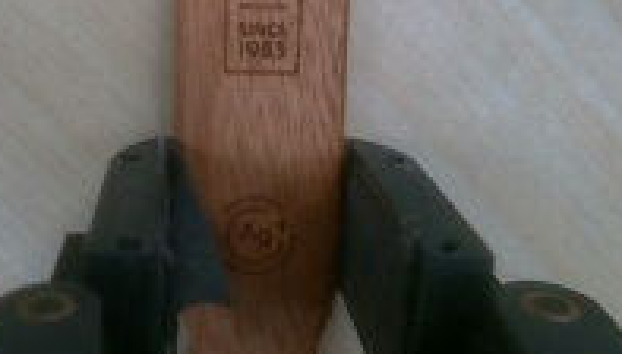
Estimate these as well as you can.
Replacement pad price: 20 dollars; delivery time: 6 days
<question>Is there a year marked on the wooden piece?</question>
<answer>Yes, the wooden piece is marked with the year 1983.</answer>
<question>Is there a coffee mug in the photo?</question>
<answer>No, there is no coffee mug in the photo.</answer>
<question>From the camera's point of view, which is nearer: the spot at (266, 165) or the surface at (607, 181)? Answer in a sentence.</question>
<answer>The spot at (266, 165) is nearer the lens.</answer>
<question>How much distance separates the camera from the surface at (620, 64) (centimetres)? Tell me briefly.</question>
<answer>About 12.8 cm from the camera.</answer>
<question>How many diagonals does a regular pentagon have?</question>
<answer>A regular pentagon has five diagonals.</answer>
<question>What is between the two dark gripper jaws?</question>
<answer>A flat brown wooden piece is between the two dark gripper jaws.</answer>
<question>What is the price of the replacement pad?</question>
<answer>The replacement pad costs 20 dollars.</answer>
